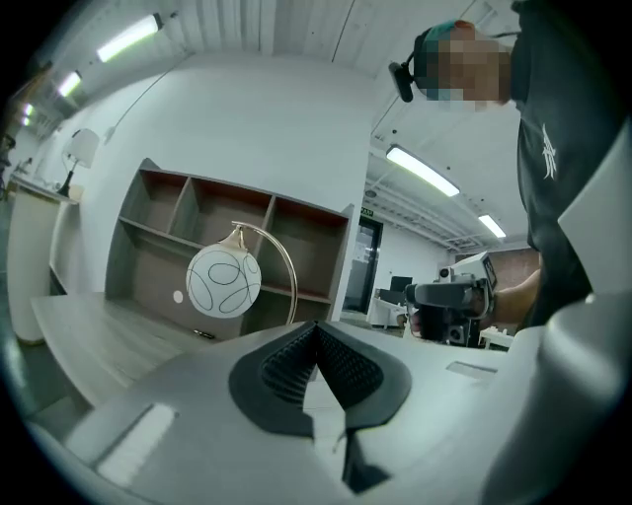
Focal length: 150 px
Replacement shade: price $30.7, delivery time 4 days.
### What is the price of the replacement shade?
$30.7

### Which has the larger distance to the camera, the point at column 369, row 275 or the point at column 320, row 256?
the point at column 369, row 275

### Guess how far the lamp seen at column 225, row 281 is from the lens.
20 cm

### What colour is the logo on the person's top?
The logo is white.

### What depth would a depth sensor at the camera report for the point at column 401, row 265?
360 cm

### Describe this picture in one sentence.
A fisheye view over a black gripper shows a round patterned lamp by an open shelf unit on a desk, with a person in dark clothing holding a device on the right.

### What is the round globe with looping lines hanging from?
A curved metal arm

